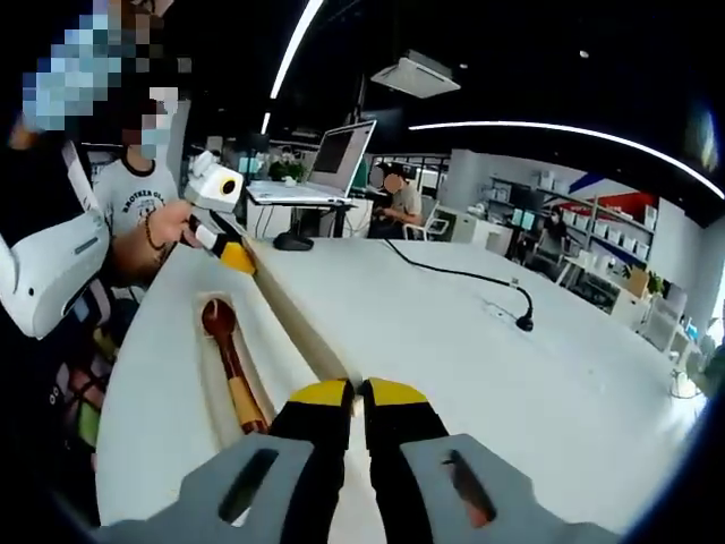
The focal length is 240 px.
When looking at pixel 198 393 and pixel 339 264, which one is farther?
pixel 339 264

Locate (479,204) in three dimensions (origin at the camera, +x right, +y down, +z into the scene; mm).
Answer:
(2324, -1287, 4049)

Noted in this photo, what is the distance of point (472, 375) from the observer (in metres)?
0.247

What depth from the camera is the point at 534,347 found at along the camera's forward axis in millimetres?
309

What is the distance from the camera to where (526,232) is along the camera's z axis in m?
3.432

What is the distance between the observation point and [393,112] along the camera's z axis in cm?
172.5

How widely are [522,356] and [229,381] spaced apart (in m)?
0.381

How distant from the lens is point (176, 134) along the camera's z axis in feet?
10.107

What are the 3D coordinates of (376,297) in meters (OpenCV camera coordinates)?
(0.031, 0.044, 0.406)

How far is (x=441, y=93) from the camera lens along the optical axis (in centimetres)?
273.6

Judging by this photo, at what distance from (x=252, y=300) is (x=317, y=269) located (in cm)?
17.7

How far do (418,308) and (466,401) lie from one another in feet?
0.652

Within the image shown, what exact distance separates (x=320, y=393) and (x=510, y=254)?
14.575 feet

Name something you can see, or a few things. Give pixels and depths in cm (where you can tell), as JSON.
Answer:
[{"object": "plug", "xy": [523, 321], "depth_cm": 36.2}, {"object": "wooden spoon", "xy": [230, 365], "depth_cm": 18.4}, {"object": "open cutlery case", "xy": [218, 383], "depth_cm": 17.8}, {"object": "lid", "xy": [292, 323]}, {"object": "laptop", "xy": [340, 159], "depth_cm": 70.8}]

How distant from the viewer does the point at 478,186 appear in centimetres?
463.9

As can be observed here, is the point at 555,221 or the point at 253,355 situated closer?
the point at 253,355

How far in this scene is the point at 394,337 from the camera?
1.002 ft
